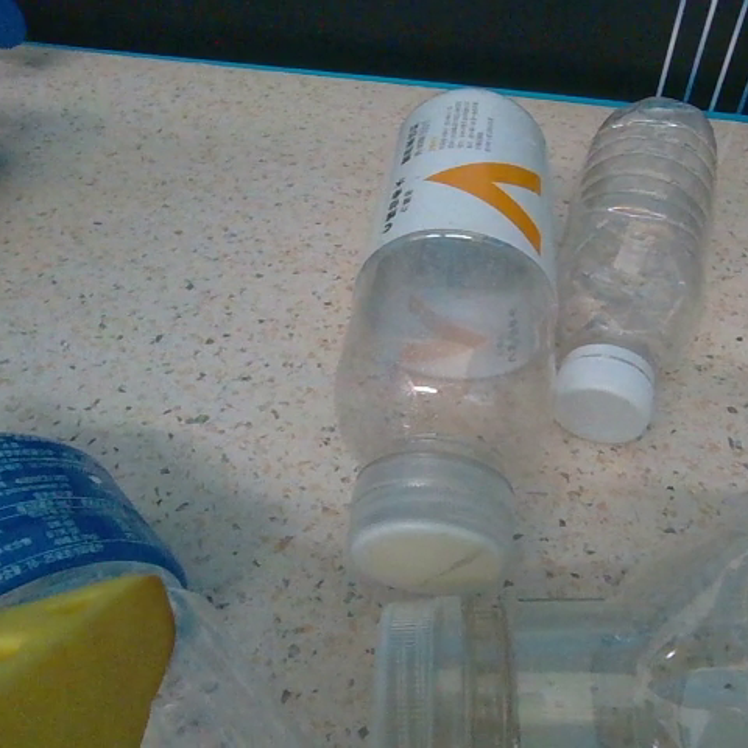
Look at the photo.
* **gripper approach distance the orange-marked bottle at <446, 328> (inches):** 3.6
